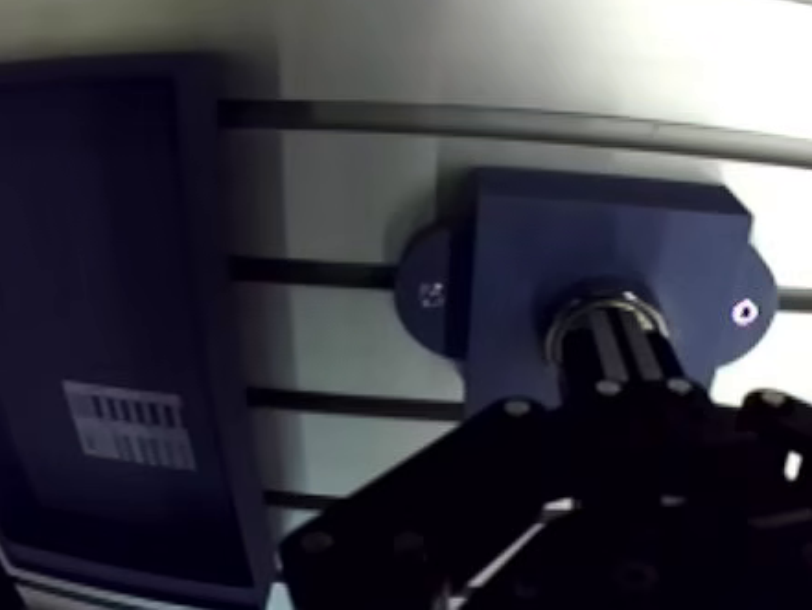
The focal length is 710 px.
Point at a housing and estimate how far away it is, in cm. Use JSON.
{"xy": [520, 231], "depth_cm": 18.3}
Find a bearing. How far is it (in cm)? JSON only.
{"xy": [584, 308], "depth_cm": 17.8}
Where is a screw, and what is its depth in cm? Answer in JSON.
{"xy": [433, 299], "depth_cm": 20.8}
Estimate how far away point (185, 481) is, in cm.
24.6
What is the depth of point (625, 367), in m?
0.149
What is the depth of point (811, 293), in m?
0.226
